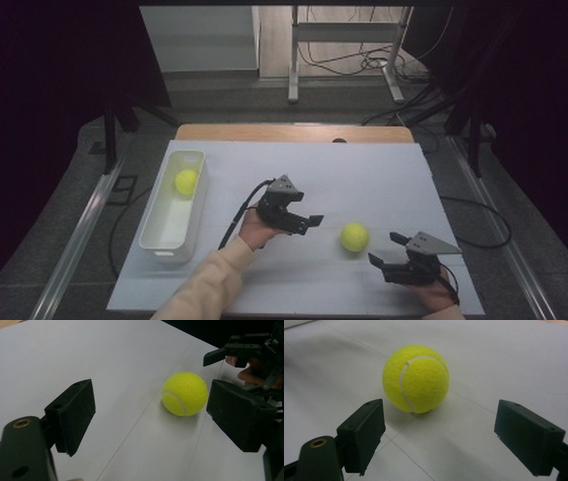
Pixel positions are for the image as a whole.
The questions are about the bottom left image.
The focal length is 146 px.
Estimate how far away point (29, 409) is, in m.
0.19
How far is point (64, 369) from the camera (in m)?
0.24
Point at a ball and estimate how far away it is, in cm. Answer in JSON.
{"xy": [185, 394], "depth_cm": 18.8}
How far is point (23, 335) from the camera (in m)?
0.27
